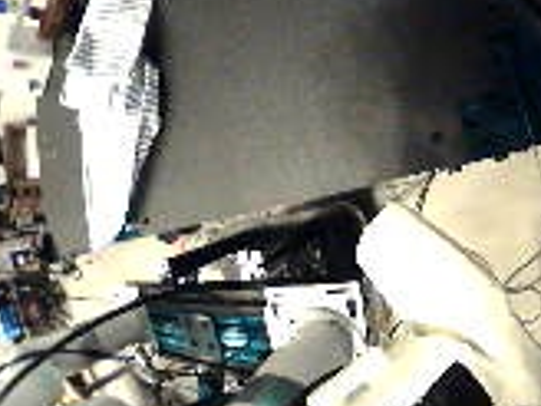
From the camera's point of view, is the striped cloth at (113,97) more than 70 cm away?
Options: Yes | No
No
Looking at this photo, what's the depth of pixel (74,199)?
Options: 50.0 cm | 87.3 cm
50.0 cm
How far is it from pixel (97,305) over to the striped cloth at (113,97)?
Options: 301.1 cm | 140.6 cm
301.1 cm
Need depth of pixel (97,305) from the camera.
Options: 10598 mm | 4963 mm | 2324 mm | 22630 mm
2324 mm
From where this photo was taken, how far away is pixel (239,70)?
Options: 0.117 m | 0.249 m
0.249 m
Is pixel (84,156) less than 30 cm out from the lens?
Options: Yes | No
No
